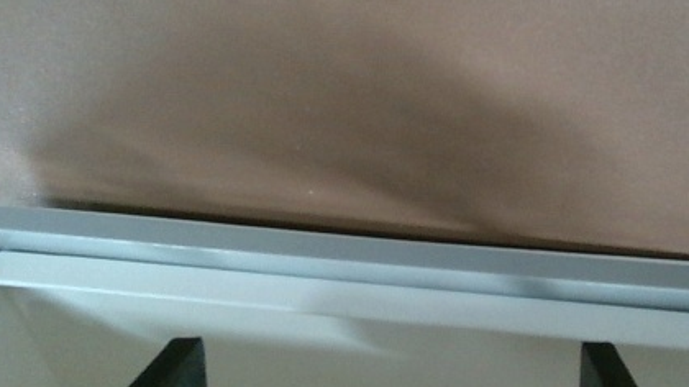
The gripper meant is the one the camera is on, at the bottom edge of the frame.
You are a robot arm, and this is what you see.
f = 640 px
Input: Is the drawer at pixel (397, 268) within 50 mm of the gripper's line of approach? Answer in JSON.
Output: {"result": true}
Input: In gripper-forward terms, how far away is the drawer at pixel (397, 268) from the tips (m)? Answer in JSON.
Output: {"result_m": 0.018}
